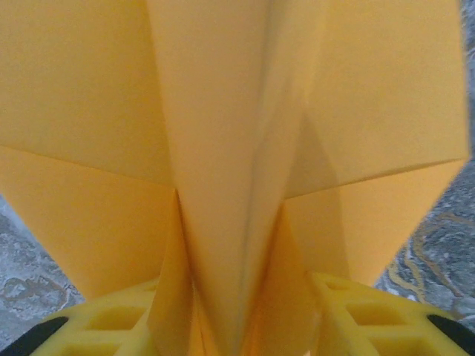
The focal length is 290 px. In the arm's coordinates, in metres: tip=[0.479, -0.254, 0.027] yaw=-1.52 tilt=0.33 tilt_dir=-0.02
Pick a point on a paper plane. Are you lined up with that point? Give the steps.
Paper plane: at (237, 148)
Where the gripper would land: (245, 287)
Gap right in the image ~ -0.003 m
Gap up in the image ~ 0.045 m
Image right, in the arm's axes = (cos(yaw), sin(yaw)) = (cos(-1.52), sin(-1.52)) = (0.051, -0.999)
Image up, in the arm's axes = (-sin(yaw), cos(yaw)) = (0.999, 0.051)
Move = gap right * image right + gap up * image up = -0.003 * (0.051, -0.999) + 0.045 * (0.999, 0.051) = (0.045, 0.005) m
Target = tip + move = (0.479, -0.254) + (0.045, 0.005) = (0.524, -0.249) m
Length of the move = sqrt(0.045**2 + 0.005**2) = 0.045 m
Lined up (within 0.02 m)? 0.045 >= 0.02, so no
